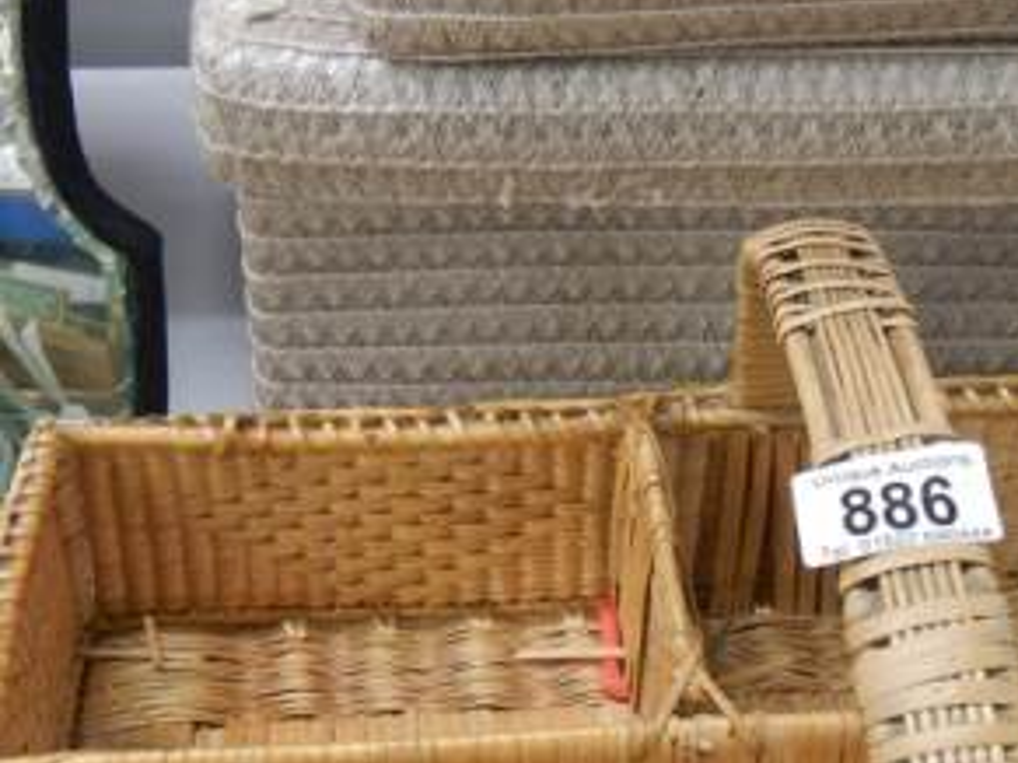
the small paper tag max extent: 5.1 cm.
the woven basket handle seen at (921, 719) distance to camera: 78.3 cm.
